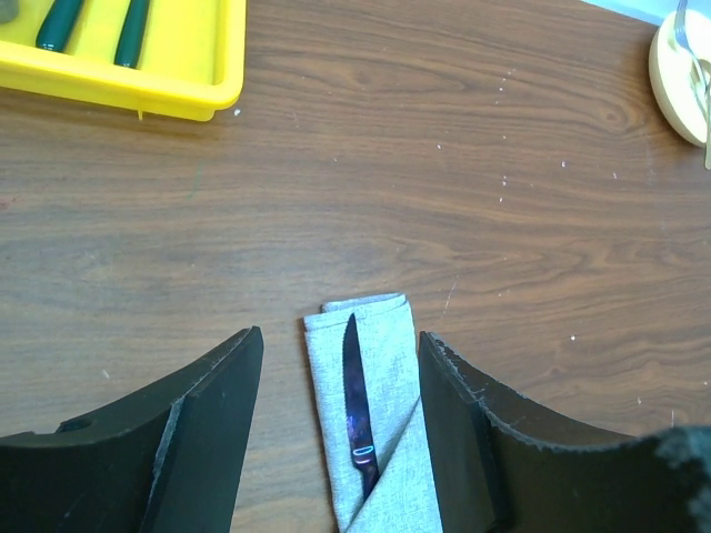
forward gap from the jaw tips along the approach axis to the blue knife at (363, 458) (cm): 3
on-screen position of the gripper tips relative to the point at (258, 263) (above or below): below
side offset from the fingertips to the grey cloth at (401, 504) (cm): 4 to the right
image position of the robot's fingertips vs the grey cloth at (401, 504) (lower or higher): higher
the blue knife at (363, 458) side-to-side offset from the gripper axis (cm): 1 to the right
